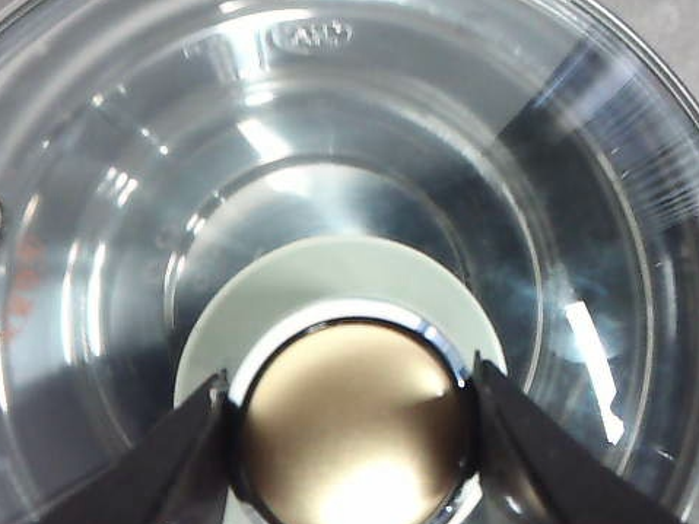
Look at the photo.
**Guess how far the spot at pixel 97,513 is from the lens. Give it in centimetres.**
7.0

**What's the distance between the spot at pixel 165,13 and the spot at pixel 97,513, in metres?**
0.137

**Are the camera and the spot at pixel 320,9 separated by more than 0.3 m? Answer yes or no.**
no

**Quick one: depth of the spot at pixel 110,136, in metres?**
0.186

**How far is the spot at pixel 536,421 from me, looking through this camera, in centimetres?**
8.6

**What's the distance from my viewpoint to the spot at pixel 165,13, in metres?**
0.171

